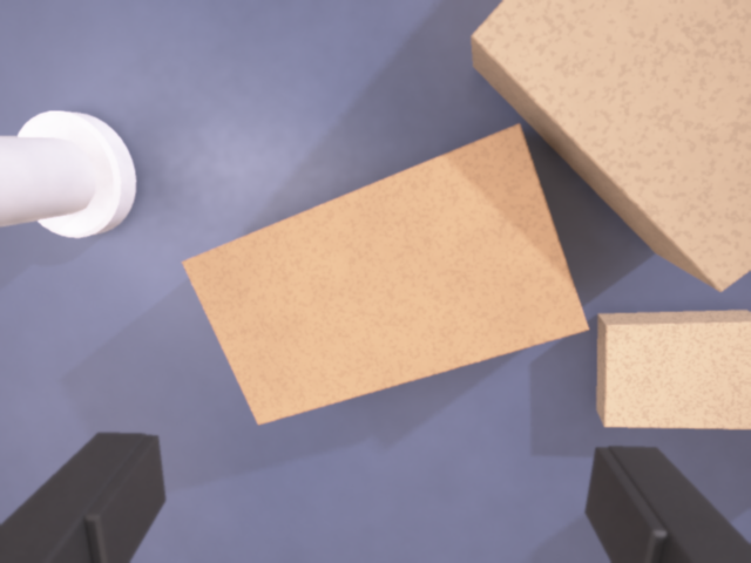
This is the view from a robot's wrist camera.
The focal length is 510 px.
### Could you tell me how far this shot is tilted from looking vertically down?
roughly 18 degrees

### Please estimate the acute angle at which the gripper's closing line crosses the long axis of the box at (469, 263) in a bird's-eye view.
roughly 23 degrees

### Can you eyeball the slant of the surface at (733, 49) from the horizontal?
roughly 0 degrees

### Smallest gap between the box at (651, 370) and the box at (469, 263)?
roughly 0.025 metres

